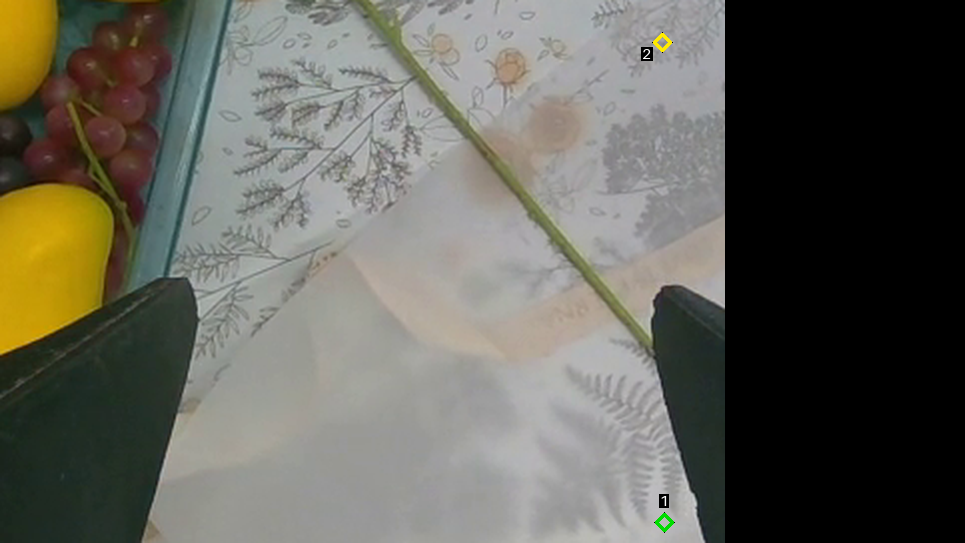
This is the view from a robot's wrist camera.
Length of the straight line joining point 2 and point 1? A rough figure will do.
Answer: It comes to 26 centimetres.
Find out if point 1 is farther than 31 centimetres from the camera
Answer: Yes
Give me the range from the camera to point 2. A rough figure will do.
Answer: About 41 centimetres.
